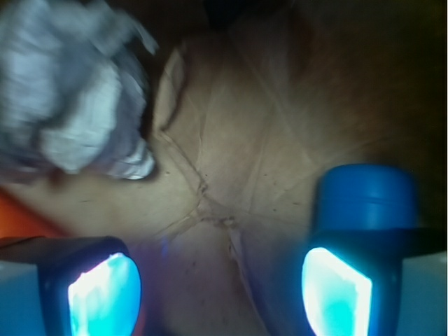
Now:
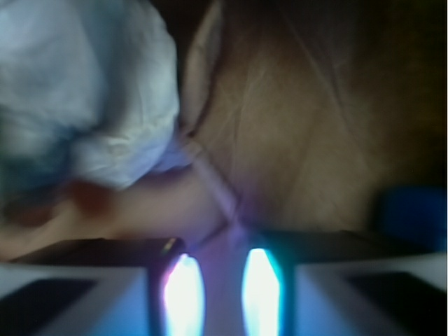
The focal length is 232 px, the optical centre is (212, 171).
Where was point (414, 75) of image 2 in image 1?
[337, 87]
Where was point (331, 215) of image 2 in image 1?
[281, 198]
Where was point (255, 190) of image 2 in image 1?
[219, 176]
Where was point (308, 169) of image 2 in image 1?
[260, 161]
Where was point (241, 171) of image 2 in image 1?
[207, 161]
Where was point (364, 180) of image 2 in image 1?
[308, 171]
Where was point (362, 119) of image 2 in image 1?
[302, 123]
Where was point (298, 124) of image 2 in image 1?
[251, 127]
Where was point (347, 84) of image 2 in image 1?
[288, 97]
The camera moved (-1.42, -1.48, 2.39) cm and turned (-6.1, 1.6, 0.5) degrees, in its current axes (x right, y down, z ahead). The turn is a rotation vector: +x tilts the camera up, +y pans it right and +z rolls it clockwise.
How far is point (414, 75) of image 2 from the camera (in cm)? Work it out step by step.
In image 1: (337, 87)
Lens distortion: too large to triangulate
Estimated depth ≈ 6.5 cm
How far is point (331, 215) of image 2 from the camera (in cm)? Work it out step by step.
In image 1: (281, 198)
Lens distortion: small
Corrected for the turn = (281, 198) rotated by (6.1, -1.6, -0.5) degrees = (274, 172)
Disparity in x = 274 - 331 = -57 px
Pixels from centre = 274 - 212 = 62 px
Depth = (focal length * move right - pixels from centre * move ahead) / disparity = (232 * (-1.42) - 62 * 2.39) / (-57) = (-329.44 - 148.18) / (-57) = -477.62 / (-57) = 8.4 cm
